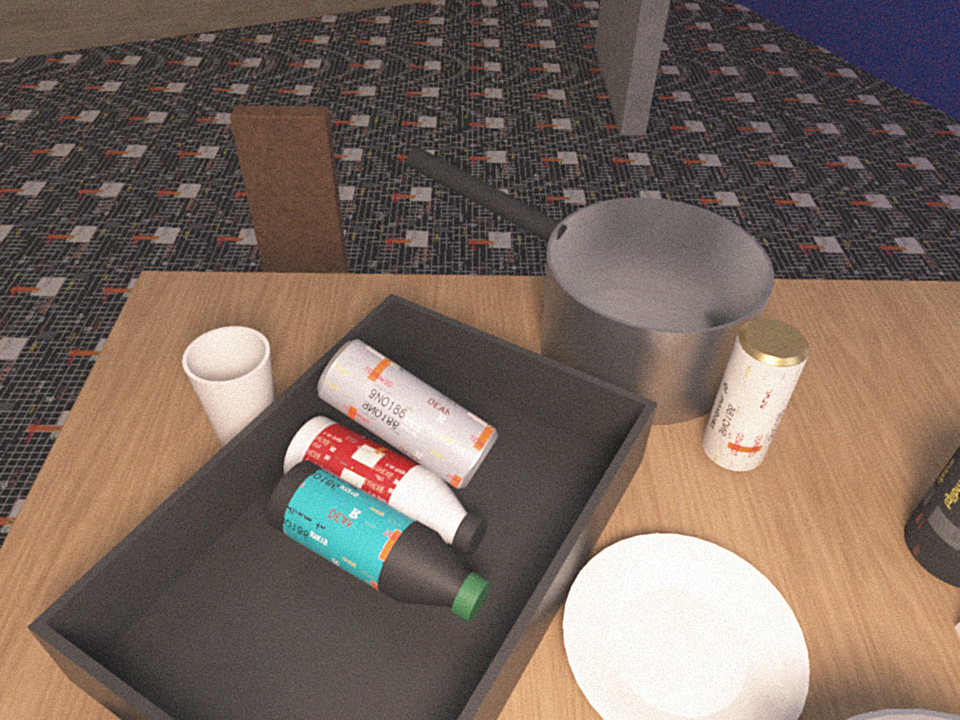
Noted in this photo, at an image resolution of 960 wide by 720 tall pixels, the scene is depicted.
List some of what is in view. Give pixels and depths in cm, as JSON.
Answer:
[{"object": "plate", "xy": [683, 635], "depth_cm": 54.7}, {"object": "can", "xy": [754, 393], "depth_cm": 59.2}]

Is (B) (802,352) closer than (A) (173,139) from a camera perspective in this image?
Yes

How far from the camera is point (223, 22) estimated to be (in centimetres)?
338.1

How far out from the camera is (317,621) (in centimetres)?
55.0

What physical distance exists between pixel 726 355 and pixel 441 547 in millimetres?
300

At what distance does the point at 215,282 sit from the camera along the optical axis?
0.83m

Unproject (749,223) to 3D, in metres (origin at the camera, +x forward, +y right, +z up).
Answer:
(2.379, 0.834, 0.422)

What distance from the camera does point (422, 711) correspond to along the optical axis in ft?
1.66

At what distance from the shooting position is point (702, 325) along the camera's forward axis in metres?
0.79

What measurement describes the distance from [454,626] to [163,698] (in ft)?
0.65

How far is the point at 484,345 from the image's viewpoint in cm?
67.0

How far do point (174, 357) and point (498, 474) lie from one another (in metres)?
0.34

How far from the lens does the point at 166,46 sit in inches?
128.07

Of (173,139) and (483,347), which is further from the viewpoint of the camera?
(173,139)

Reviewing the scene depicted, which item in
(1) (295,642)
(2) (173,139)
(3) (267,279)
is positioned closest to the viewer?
(1) (295,642)

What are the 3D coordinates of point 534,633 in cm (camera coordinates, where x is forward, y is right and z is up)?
(50.9, 3.6, -18.1)

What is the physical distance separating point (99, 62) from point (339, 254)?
2.01 metres

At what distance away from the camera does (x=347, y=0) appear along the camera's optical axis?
354.4cm
